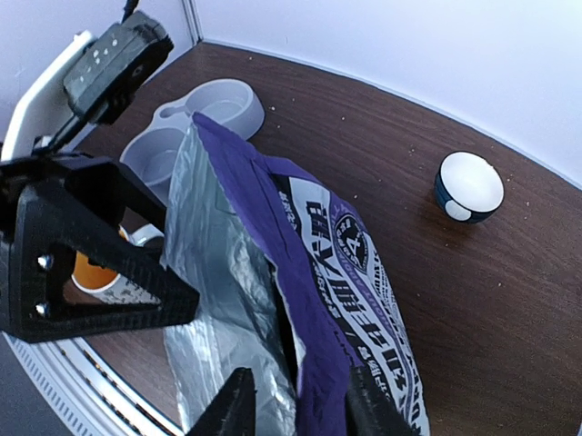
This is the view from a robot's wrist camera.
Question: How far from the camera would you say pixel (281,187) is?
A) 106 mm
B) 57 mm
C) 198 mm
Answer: C

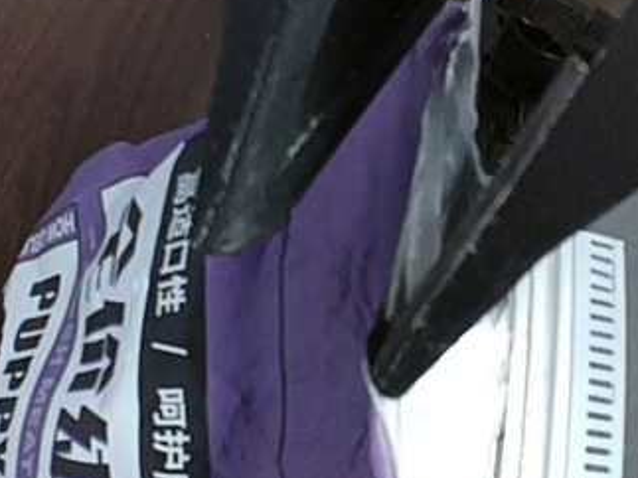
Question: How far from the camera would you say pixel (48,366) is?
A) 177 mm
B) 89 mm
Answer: A

